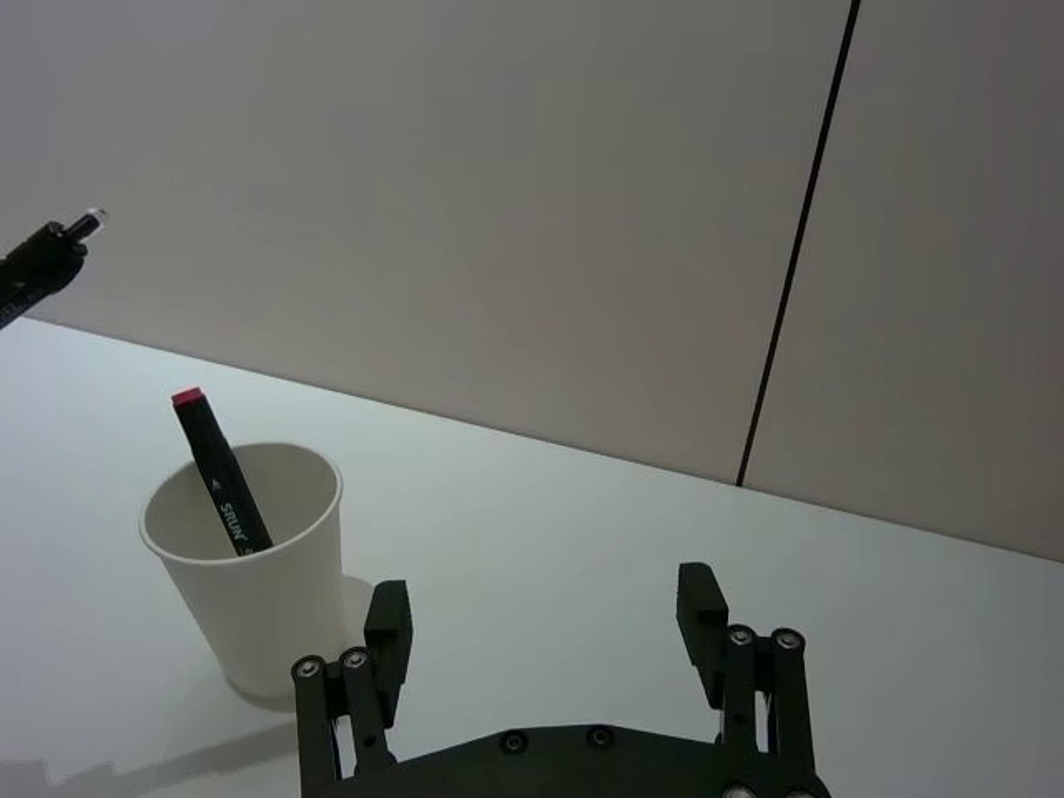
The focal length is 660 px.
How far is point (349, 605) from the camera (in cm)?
39.5
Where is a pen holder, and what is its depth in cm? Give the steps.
Location: (268, 607)
Opposite edges: (190, 608), (338, 517)
Apparent size = sqrt((338 - 190)^2 + (608 - 517)^2) = 174 px
Actual size: about 7.5 cm
Depth = focal length * actual size / apparent size = 660 * 7.5 / 174 = 28.4 cm
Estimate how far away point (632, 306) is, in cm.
45.3
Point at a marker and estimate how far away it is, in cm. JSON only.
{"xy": [216, 461], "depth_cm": 31.9}
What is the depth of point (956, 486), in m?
0.431
